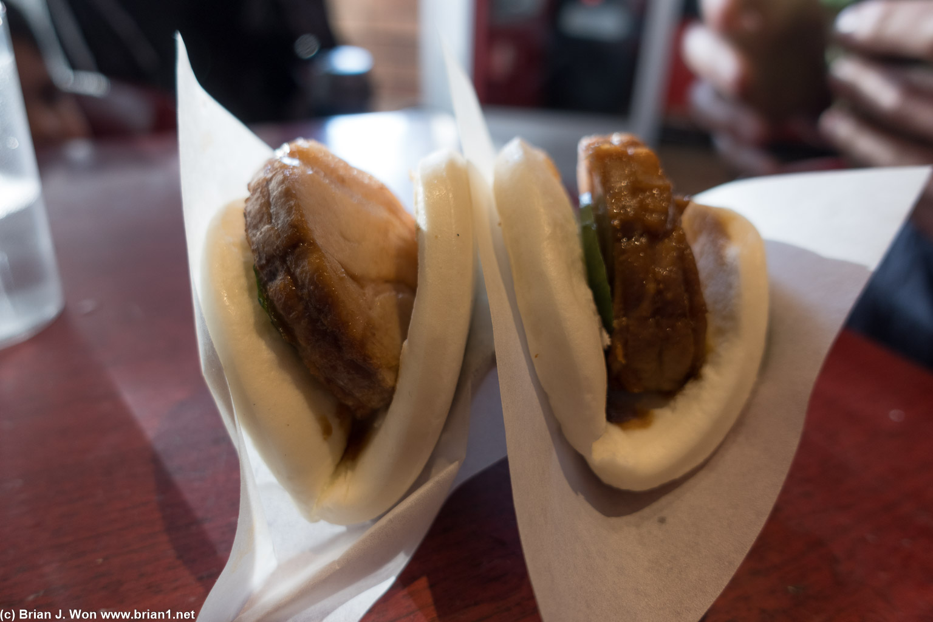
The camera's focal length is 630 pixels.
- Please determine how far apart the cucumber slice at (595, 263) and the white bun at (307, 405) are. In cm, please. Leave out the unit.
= 7.6
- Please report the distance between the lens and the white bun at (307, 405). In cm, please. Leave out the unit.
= 14.5
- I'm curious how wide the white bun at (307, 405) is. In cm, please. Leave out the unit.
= 8.4
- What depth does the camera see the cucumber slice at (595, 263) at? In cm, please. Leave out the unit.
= 15.3
